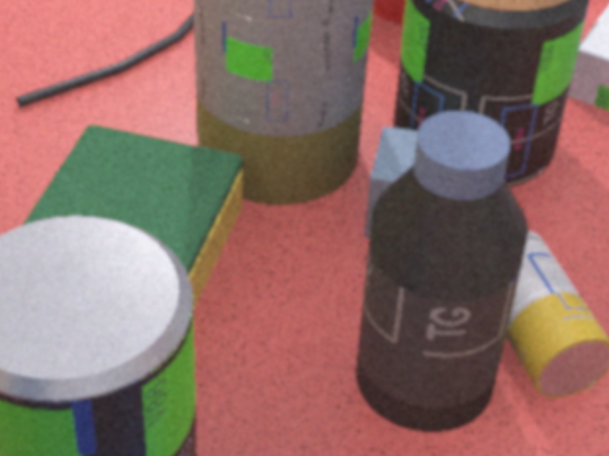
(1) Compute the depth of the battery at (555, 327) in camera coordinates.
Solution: 47.5 cm
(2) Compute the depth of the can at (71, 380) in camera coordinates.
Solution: 34.6 cm
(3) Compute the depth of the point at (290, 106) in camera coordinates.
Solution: 52.7 cm
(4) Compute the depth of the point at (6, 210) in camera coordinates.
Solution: 55.5 cm
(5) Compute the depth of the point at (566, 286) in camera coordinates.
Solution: 49.1 cm
